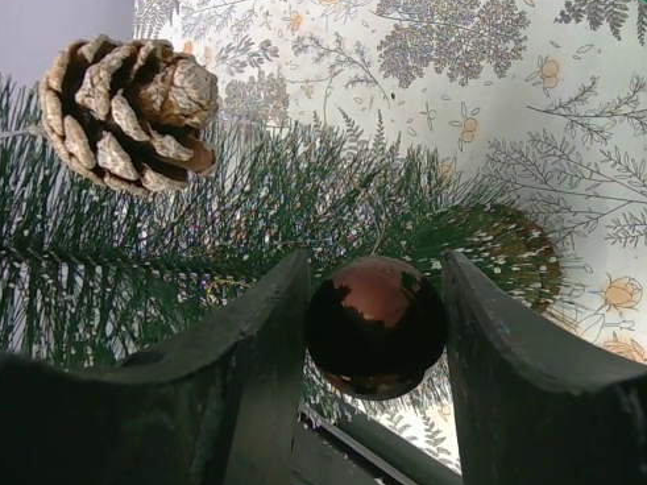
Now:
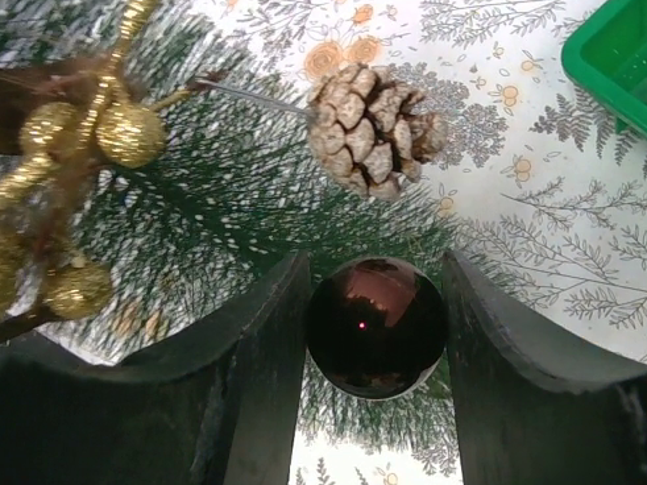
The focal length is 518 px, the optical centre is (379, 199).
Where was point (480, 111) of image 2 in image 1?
[497, 7]
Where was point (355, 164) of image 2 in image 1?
moved
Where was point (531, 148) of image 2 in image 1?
[558, 44]
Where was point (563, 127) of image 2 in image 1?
[595, 11]
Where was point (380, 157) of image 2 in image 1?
moved
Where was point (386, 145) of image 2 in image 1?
moved
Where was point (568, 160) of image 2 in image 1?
[603, 53]
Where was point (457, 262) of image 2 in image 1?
on the gripper
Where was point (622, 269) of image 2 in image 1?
out of view
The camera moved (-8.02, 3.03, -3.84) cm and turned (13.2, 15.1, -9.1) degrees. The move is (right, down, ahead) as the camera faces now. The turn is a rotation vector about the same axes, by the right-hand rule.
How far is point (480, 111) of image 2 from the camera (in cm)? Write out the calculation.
Match in image 1: (497, 7)
Lens distortion: small
Corrected for the turn = (497, 7) rotated by (-13.2, -15.1, 9.1) degrees = (373, 146)
Shift in x = 373 − 480 = -107 px
Pixels from centre = 373 − 379 = -6 px
Depth = (focal length × move right − pixels from centre × move ahead) ÷ shift = (518 × (-8.02) − (-6) × (-3.84)) ÷ (-107) = (-4154.36 − 23.04) ÷ (-107) = -4177.4 ÷ (-107) = 39.0 cm
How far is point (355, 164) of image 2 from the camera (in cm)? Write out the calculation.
Match in image 1: it moved, so can't triangulate
Depth ≈ 14.5 cm
